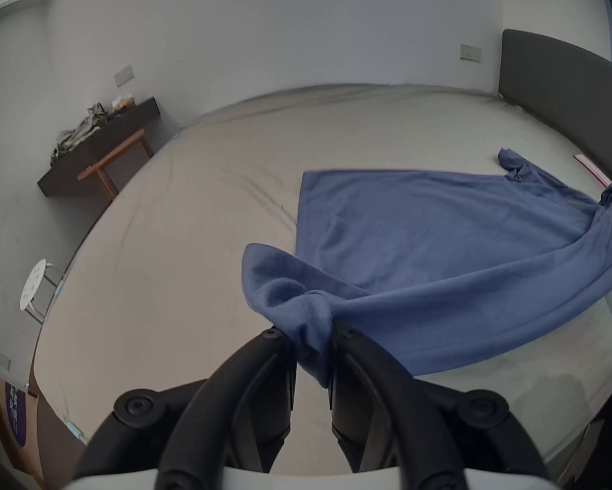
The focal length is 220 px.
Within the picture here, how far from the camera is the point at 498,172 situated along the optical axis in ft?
1.18

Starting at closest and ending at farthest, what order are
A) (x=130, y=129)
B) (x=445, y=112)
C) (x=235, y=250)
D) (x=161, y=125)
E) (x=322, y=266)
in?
(x=322, y=266)
(x=235, y=250)
(x=445, y=112)
(x=130, y=129)
(x=161, y=125)

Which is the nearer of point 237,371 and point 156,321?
point 237,371

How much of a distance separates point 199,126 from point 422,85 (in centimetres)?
124.2

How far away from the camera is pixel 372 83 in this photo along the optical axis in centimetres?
97.0

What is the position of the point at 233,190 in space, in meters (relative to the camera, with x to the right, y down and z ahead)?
(-0.156, -0.115, 0.448)

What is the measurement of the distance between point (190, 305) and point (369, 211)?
30.8 cm

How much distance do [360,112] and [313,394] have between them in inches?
31.13

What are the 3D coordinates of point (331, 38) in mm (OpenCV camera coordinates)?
(128, -1060, 785)

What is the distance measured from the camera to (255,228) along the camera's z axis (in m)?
0.36

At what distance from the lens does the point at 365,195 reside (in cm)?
36.8

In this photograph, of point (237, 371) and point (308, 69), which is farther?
point (308, 69)

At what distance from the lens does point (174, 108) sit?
3.441 ft

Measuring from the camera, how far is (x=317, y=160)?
0.47 m

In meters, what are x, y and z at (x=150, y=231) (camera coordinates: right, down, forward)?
(-0.345, -0.023, 0.409)

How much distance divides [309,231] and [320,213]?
0.136ft

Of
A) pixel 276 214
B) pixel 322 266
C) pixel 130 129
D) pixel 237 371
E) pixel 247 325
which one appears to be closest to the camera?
pixel 237 371

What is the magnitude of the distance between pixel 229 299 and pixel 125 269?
0.879ft

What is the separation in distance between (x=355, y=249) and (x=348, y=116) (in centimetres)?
57.3

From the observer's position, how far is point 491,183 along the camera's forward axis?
12.81 inches

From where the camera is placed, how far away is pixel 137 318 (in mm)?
274

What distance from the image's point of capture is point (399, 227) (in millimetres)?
300
